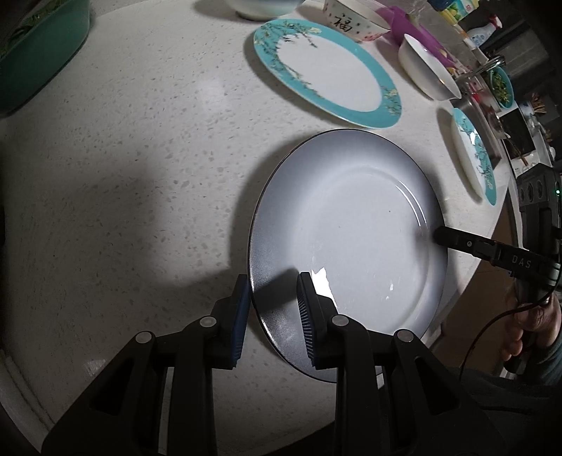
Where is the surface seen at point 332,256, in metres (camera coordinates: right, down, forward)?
(0.037, 0.020, 0.140)

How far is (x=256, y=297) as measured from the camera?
0.113 meters

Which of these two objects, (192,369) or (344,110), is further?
(344,110)

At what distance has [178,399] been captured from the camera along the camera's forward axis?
0.134 feet

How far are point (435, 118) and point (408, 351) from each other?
0.387 metres

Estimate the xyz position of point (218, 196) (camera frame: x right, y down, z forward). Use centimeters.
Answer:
(-3.7, -1.9, 13.6)

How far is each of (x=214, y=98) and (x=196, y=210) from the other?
3.67 inches

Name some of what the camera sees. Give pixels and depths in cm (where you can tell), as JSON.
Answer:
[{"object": "grey-rimmed white plate", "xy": [351, 239], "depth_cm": 14.6}, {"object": "green dish", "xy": [34, 52]}, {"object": "speckled white counter", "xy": [141, 175], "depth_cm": 12.1}, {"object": "teal flowered plate", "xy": [326, 66], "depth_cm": 19.0}, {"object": "wide white bowl", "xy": [425, 70], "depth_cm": 21.6}]

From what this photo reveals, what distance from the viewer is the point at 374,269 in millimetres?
148

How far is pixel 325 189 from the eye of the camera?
5.58 inches

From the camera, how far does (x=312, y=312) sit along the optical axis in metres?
0.084

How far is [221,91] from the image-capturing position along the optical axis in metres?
0.150

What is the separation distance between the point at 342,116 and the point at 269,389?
0.226 m

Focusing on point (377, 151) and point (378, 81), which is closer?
point (377, 151)

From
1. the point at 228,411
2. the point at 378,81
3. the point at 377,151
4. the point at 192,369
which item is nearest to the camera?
the point at 192,369

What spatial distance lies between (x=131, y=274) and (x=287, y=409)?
14.9 cm

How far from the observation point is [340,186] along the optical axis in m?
0.147

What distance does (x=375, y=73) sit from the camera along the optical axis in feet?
0.704
